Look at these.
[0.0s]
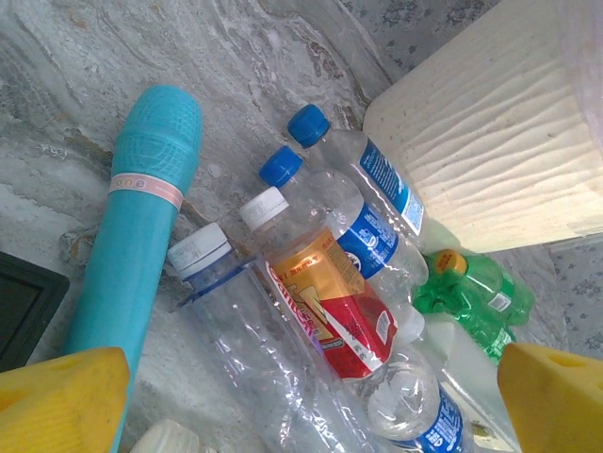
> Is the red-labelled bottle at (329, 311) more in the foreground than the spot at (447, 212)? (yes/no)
Yes.
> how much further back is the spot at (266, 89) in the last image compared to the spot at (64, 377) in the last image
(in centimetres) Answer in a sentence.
Relative to the spot at (64, 377) in the last image, the spot at (266, 89) in the last image is further back by 25.1cm.
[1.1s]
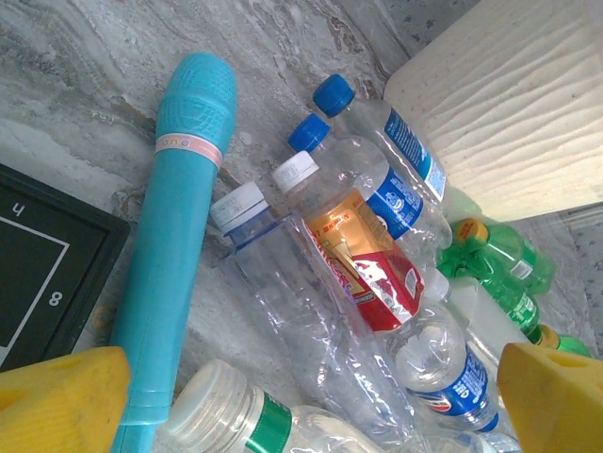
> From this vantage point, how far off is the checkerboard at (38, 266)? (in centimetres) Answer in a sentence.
From the viewpoint of this photo, the checkerboard at (38, 266) is 13.6cm away.
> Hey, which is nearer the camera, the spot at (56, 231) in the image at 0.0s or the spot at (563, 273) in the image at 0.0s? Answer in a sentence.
Depth-wise, of the spot at (56, 231) in the image at 0.0s and the spot at (563, 273) in the image at 0.0s, the nearer is the spot at (56, 231) in the image at 0.0s.
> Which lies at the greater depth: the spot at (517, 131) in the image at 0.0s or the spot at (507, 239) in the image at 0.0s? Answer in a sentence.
Of the spot at (517, 131) in the image at 0.0s and the spot at (507, 239) in the image at 0.0s, the one sitting further away is the spot at (507, 239) in the image at 0.0s.
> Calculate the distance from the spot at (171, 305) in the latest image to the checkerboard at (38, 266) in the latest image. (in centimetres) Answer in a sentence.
As the crow flies, the spot at (171, 305) in the latest image to the checkerboard at (38, 266) in the latest image is 5.7cm.
